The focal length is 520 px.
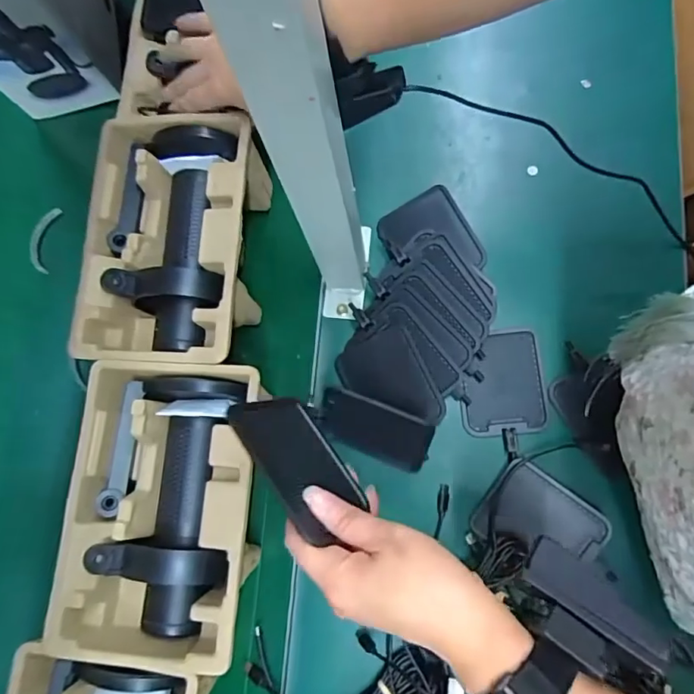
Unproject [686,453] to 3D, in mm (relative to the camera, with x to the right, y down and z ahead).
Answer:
(205, 64, 314)

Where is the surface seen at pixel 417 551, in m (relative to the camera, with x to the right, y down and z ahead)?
(0.037, 0.108, 0.274)

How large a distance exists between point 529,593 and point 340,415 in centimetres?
23.0

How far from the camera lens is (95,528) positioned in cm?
41.3

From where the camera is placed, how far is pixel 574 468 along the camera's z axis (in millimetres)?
460

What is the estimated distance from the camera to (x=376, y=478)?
48.7 cm

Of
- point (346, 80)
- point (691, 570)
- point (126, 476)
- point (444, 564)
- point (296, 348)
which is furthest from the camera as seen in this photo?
point (296, 348)

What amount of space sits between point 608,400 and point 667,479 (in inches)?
5.87

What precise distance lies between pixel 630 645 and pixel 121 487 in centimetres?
36.6

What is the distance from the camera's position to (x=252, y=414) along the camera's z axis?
0.330 metres

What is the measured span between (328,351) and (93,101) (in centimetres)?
41.1

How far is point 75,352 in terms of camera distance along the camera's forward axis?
1.453 feet

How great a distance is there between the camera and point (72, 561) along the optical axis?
40.3cm

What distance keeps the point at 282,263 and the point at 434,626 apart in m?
0.402

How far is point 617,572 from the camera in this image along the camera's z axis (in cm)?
44.4

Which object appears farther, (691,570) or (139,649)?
(139,649)

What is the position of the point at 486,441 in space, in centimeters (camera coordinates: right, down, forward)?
(13.0, 8.8, 48.6)

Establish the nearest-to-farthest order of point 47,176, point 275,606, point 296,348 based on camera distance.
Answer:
point 275,606
point 296,348
point 47,176

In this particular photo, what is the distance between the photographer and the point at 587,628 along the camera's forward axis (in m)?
0.240

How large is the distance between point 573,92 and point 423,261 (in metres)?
0.258

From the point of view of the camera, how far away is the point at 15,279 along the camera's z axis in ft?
2.530

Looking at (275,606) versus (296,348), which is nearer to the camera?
(275,606)

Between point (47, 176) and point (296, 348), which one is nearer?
point (296, 348)
